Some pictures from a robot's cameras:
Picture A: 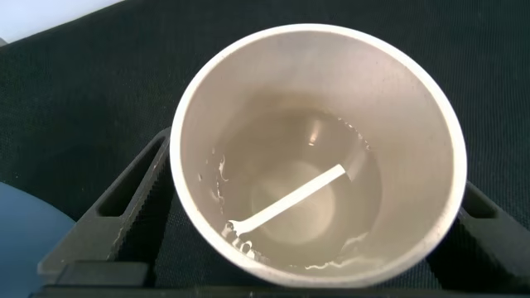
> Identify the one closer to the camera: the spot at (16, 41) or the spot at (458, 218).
the spot at (458, 218)
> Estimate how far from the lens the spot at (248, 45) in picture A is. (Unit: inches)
I'd say 3.4 inches.
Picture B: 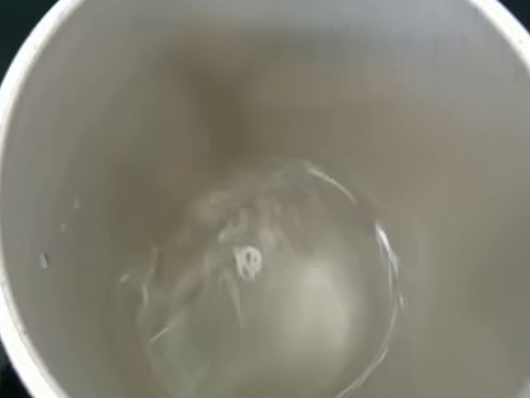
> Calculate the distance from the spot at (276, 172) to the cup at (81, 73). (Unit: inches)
Around 2.1 inches.
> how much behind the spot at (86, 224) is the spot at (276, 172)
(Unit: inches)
That's about 1.2 inches.
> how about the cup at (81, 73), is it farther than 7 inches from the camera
No
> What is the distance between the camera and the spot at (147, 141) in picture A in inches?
I'd say 7.0 inches.
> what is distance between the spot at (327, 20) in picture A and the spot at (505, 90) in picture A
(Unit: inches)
I'd say 5.3 inches.
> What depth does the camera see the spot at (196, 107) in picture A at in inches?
It's 3.4 inches away.
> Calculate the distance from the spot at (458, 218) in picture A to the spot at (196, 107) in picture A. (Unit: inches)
Around 3.3 inches.
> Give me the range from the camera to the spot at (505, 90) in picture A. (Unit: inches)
I'd say 7.1 inches.
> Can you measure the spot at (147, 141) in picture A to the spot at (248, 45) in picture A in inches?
~4.6 inches
